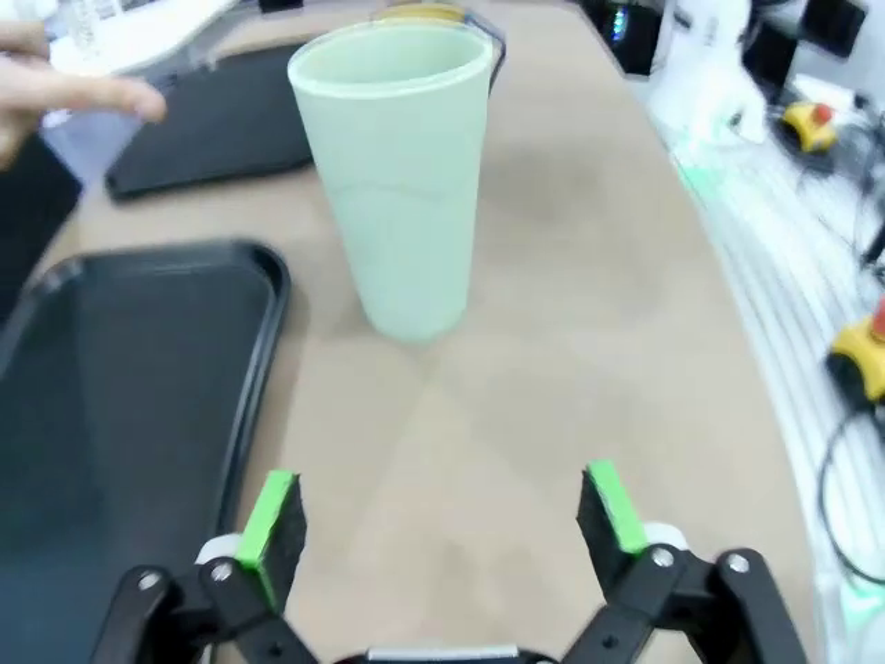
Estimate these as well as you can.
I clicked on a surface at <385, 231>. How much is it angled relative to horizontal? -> 87°
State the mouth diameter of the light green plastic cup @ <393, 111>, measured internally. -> 8.1 centimetres
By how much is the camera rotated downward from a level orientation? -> 52°
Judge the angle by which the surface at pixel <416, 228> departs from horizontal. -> 87°
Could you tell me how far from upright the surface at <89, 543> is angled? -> 89°
